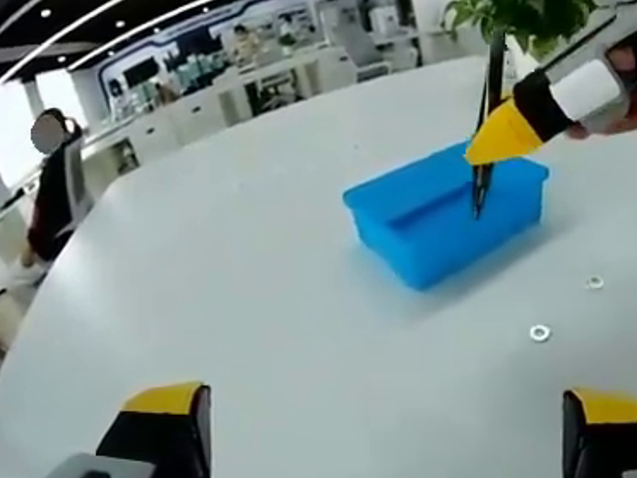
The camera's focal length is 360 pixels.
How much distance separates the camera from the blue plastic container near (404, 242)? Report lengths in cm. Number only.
27
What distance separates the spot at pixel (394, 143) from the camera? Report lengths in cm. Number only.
57
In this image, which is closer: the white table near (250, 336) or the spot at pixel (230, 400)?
spot at pixel (230, 400)
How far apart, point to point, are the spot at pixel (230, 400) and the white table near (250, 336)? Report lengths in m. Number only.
0.07
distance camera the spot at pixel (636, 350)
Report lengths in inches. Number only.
7
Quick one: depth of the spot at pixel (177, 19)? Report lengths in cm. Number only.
438
